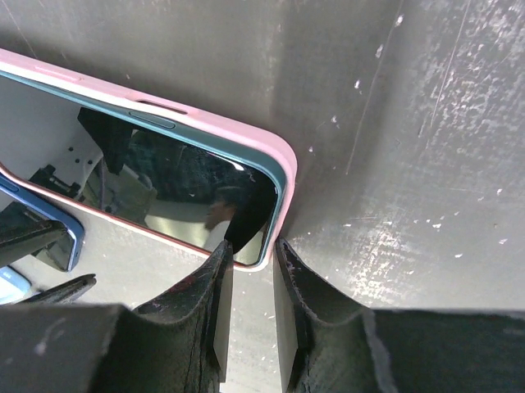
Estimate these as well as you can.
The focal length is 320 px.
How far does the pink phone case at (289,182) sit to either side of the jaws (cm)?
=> 1.3 centimeters to the right
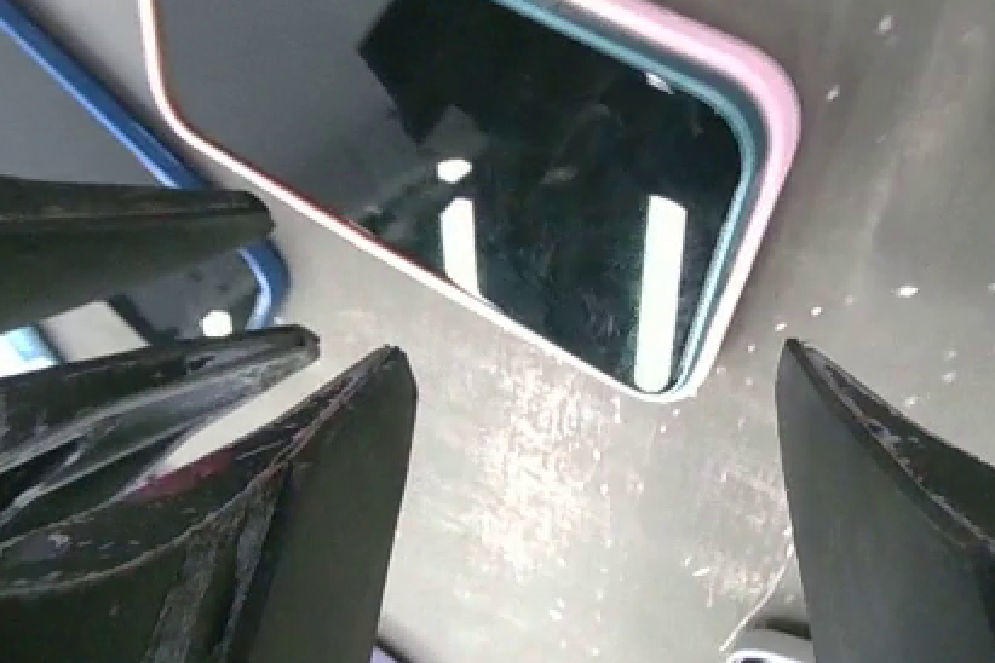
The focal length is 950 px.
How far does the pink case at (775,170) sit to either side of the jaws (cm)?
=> 3.0 centimeters to the right
